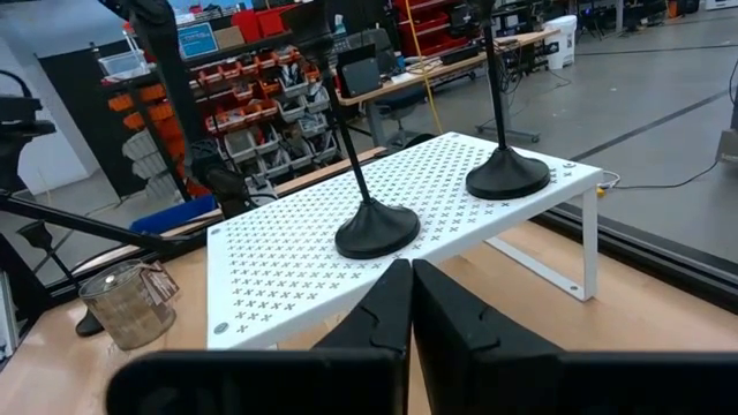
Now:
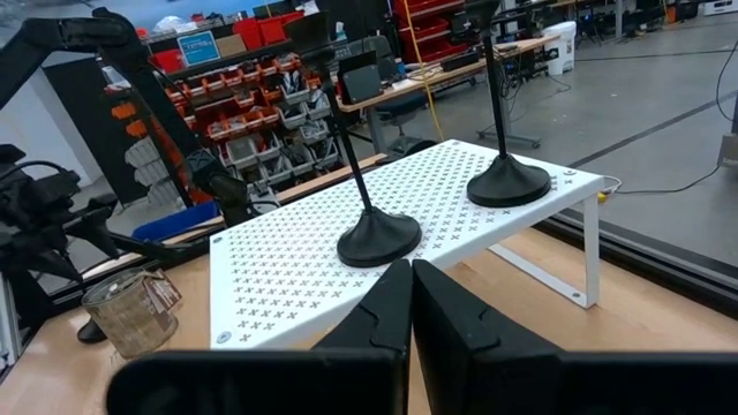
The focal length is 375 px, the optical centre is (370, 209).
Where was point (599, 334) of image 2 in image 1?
[596, 327]
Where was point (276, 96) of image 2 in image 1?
[274, 89]
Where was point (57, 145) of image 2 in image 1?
[53, 138]
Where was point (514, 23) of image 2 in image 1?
[515, 17]
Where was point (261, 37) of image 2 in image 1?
[259, 29]
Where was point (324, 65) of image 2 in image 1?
[322, 54]
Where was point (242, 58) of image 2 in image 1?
[240, 50]
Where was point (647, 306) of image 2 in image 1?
[644, 299]
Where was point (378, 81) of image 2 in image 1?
[377, 74]
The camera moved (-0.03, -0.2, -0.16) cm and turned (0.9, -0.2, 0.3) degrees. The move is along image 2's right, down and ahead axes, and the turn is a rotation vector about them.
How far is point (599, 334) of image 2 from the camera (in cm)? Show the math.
Same point in image 1: (596, 327)
Lens distortion: small
With the camera's turn undone = (596, 327) rotated by (-0.9, 0.2, -0.3) degrees = (600, 333)
Shift in x = 600 - 599 = 1 px, too small to triangulate
Depth by eye ≈ 33.0 cm
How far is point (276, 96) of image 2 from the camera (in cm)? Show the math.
Same point in image 1: (274, 89)
Lens distortion: small
With the camera's turn undone = (274, 89) rotated by (-0.9, 0.2, -0.3) degrees = (275, 96)
Shift in x = 275 - 276 = -1 px, too small to triangulate
Depth by eye ≈ 224.2 cm
